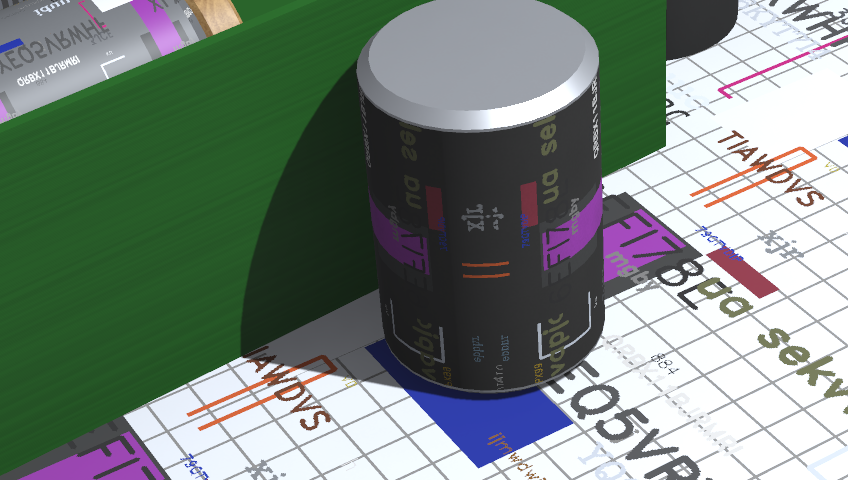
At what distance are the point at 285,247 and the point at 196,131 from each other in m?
0.063

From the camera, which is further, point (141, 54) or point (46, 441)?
point (141, 54)

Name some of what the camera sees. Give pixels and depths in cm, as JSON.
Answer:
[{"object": "can", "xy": [485, 191], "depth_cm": 63.3}]

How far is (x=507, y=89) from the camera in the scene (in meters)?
0.628

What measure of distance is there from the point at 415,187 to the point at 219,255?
0.260 ft

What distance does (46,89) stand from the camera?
0.714 metres

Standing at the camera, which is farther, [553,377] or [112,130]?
[553,377]

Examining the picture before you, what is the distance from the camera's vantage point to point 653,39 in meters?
0.758

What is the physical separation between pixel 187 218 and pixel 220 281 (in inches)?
1.19

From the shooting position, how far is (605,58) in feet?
2.452

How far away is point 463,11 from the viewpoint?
66.5 centimetres

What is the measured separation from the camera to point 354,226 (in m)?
0.713

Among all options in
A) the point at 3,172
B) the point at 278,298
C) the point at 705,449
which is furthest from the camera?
the point at 278,298

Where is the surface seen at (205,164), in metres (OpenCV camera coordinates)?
(-0.068, -0.023, 0.661)

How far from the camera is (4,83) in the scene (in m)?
0.710

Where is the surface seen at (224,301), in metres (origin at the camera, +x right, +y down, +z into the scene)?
(-0.065, 0.020, 0.694)

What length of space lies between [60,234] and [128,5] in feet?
0.409

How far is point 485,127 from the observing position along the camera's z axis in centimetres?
62.0
